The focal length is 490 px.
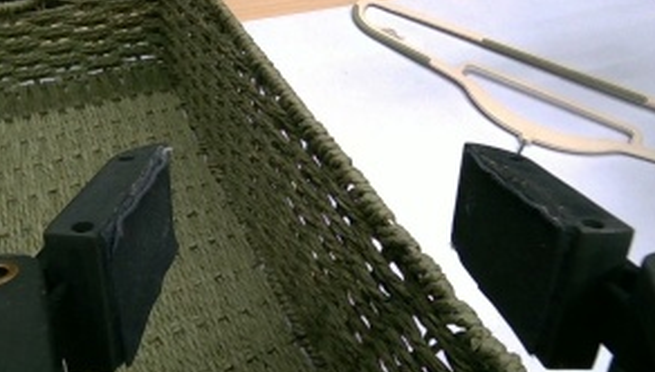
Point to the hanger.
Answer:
(550, 101)

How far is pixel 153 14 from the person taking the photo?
1.171 feet

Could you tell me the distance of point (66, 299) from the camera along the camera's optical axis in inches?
2.77

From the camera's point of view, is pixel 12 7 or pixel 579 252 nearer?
pixel 579 252

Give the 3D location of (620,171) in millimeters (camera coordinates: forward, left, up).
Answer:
(389, -222, 11)

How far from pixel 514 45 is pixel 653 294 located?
18.83 inches

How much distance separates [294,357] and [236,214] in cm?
9.6

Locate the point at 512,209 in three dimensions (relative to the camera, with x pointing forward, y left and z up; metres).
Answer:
(0.089, -0.032, -0.004)

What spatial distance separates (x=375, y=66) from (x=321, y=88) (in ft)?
0.21

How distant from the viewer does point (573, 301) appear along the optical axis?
0.08 metres

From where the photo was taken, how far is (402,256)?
15.7cm

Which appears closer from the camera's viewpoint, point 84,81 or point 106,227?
point 106,227

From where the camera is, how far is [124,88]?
362 millimetres

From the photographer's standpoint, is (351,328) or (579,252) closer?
(579,252)

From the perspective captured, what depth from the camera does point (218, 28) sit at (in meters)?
0.25

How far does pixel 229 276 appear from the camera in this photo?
26.7cm

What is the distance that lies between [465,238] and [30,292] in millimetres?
82

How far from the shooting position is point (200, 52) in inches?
11.29
